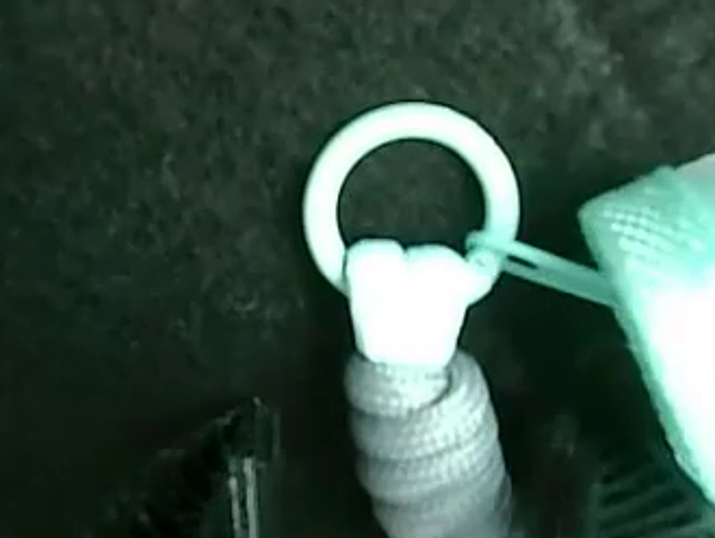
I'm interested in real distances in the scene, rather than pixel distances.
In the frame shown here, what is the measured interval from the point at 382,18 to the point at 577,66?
0.080 ft

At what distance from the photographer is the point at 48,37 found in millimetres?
117

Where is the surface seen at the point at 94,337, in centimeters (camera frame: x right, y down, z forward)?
(-3.6, 0.9, 13.2)

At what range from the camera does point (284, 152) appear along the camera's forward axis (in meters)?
0.122

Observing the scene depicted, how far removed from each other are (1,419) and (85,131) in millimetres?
45

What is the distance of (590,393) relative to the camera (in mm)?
134

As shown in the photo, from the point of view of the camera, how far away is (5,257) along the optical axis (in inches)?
5.04

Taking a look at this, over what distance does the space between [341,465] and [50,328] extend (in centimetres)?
4.4

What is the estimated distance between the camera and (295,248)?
0.417 feet

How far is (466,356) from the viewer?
12.6cm

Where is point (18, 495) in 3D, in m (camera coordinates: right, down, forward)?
(-0.049, 0.033, 0.143)

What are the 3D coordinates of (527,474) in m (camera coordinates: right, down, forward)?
(0.023, 0.028, 0.134)

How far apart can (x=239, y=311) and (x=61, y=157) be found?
30 mm

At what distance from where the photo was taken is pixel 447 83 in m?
0.119

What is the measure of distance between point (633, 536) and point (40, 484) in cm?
8.5

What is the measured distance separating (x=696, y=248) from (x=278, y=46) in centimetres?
5.4

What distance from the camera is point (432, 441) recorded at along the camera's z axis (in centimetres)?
12.1

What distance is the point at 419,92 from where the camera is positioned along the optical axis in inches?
4.69
